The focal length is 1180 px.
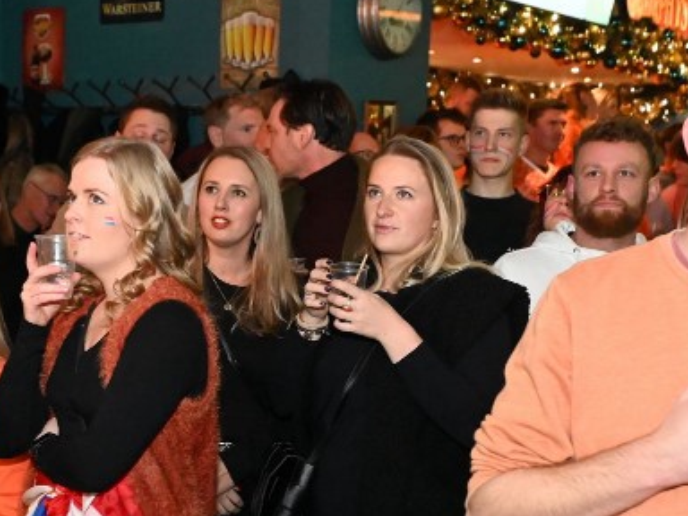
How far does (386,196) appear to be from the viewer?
249cm

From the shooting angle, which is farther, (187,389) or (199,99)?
(199,99)

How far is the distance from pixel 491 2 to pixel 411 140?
20.1 feet

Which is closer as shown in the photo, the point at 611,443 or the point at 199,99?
the point at 611,443

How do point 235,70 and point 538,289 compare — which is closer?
point 538,289

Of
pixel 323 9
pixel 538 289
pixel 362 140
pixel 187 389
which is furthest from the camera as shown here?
pixel 323 9

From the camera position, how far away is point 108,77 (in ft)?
26.4

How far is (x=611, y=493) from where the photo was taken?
146 centimetres

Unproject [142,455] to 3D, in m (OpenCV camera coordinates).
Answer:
(-0.35, 0.34, 2.01)

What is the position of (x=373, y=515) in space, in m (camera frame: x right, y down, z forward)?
(0.06, 0.51, 2.32)

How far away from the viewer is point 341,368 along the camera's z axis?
2.45 meters

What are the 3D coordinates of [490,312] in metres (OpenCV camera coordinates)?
(0.29, 0.11, 2.40)

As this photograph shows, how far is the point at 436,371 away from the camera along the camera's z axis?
88.2 inches

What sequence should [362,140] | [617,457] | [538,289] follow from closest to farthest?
1. [617,457]
2. [538,289]
3. [362,140]

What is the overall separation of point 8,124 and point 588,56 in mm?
4791

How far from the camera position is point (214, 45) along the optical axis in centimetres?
755

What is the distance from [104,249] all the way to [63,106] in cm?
639

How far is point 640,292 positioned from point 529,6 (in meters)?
7.49

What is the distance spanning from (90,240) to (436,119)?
12.7ft

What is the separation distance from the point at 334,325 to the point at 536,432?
88 centimetres

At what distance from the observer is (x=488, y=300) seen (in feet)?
7.93

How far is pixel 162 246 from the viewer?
215 cm

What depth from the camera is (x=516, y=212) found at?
4.22m
